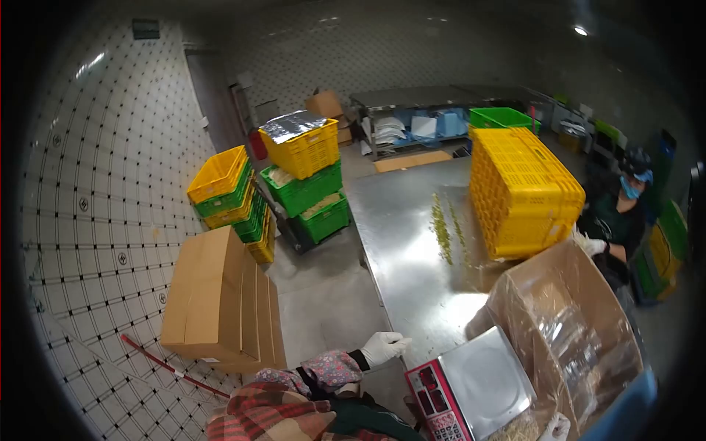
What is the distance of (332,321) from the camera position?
4.878ft

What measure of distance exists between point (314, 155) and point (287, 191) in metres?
0.319

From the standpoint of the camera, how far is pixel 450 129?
3.196 m

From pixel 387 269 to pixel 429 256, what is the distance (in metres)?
0.182

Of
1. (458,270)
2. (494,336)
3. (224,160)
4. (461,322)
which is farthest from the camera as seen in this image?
(224,160)

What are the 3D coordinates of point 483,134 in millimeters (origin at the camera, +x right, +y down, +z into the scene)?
(568, -390, 892)

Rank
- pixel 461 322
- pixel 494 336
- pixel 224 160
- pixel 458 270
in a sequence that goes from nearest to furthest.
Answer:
pixel 494 336
pixel 461 322
pixel 458 270
pixel 224 160

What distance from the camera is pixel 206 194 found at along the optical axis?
1.344 metres

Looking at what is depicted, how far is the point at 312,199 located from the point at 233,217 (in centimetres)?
63.5

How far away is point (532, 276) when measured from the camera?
0.673 meters

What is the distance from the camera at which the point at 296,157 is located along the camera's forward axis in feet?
4.413

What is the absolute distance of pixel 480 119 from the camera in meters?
1.492

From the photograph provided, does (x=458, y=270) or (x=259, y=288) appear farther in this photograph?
(x=259, y=288)

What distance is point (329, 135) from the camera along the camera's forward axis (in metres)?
1.443

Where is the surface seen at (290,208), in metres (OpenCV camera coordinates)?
(-0.535, -0.073, 1.653)

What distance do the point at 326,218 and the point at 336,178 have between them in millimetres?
334

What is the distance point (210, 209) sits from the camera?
1.418 m

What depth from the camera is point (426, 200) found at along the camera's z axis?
45.02 inches

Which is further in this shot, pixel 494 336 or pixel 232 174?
pixel 232 174

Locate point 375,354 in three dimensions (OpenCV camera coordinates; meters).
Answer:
(0.029, 0.289, 0.418)

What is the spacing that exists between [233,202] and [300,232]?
603 millimetres

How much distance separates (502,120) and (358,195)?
148.4 centimetres
